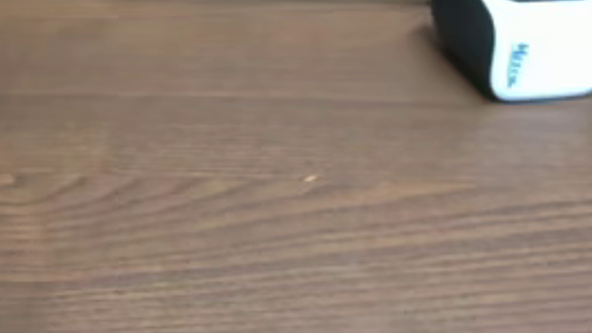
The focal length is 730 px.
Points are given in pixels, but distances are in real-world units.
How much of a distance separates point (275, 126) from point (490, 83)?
149mm

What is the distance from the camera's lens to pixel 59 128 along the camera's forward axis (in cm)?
42.8

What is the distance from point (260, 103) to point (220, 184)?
0.298 feet

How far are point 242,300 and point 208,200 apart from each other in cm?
7.2

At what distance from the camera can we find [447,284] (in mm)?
361

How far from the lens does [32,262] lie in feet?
1.10

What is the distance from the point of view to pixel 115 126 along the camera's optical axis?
438mm

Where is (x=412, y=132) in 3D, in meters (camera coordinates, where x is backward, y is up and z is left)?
(-0.469, 0.022, -0.071)

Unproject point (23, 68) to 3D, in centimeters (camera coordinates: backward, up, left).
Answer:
(-48.2, 6.8, 19.0)

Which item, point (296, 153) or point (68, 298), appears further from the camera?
point (296, 153)

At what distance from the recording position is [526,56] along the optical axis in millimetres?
493

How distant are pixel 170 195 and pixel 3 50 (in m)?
0.21

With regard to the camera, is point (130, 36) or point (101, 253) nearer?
point (101, 253)

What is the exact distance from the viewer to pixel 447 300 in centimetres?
35.3

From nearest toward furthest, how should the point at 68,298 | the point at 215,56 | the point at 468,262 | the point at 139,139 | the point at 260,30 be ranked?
the point at 68,298 < the point at 468,262 < the point at 139,139 < the point at 215,56 < the point at 260,30

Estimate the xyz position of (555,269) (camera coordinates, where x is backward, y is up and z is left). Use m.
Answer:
(-0.381, -0.049, -0.124)

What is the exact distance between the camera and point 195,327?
1.047 ft

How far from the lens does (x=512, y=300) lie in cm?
35.9

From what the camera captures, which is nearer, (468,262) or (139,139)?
(468,262)

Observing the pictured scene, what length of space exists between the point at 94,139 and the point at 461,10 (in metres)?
0.27

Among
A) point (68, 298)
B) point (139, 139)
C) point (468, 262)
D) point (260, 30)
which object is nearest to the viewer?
point (68, 298)

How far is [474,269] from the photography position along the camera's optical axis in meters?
0.37

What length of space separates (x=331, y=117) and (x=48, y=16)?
0.25m
